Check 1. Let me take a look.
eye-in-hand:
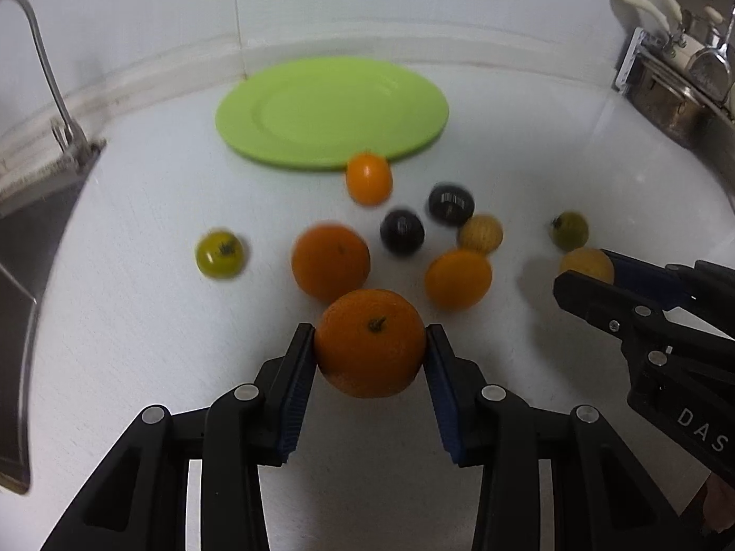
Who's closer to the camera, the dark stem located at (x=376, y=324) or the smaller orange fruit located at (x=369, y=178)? The dark stem.
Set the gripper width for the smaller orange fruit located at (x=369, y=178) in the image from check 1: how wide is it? 3.0 centimetres.
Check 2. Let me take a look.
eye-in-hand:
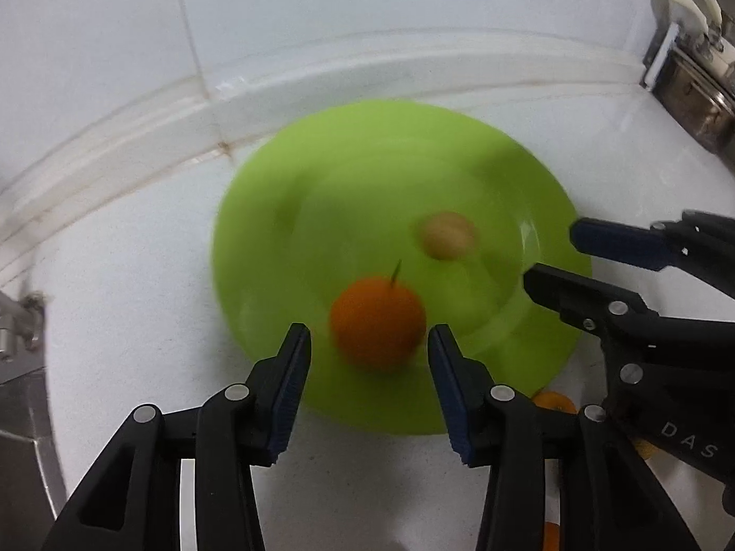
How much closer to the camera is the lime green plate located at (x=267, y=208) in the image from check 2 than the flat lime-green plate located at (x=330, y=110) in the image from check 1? 10.7 centimetres.
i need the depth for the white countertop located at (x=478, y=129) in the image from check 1 28.8 centimetres.
